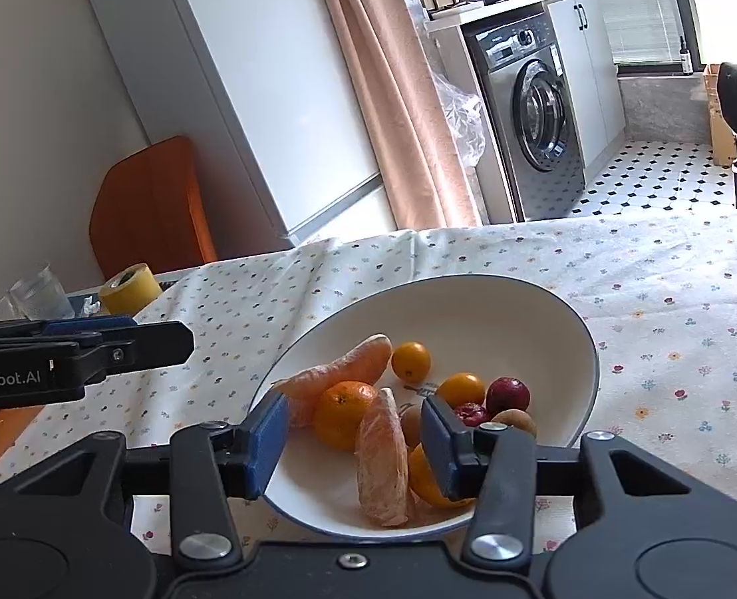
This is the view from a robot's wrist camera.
Question: How far away from the viewer does the small yellow-orange fruit seen at (411,361) sit? I need it in centimeters. Just the number.
Answer: 31.2

Question: How far is the surface at (223,39) to the peeled orange segment seen at (380,474)? I need it in centimeters. Just the number.
Answer: 98.6

Question: Okay, the peeled orange segment seen at (380,474) versus the surface at (709,65): which one's closer to the camera?
Answer: peeled orange segment seen at (380,474)

